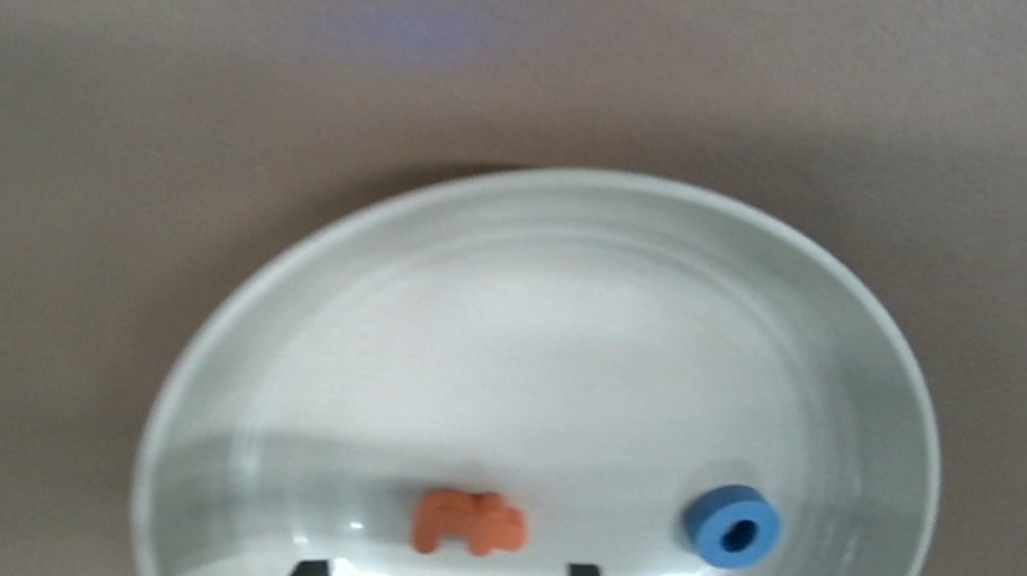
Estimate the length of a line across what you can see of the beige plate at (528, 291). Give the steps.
True size ≈ 18.8 cm
Edges: (140, 573), (917, 363)
Size in the image = √((917 - 140)² + (573 - 363)²) = 805 px
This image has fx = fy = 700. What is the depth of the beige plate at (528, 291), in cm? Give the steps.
Distance from the camera = focal length · true size / size in the image = 700 · 18.8 / 805 = 16.3 cm
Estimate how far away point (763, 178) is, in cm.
16.1
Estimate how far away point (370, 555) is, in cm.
19.7
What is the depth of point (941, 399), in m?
0.19
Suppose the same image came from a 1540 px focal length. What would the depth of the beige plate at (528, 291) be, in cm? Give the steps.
Distance from the camera = focal length · true size / size in the image = 1540 · 18.8 / 805 = 36.0 cm
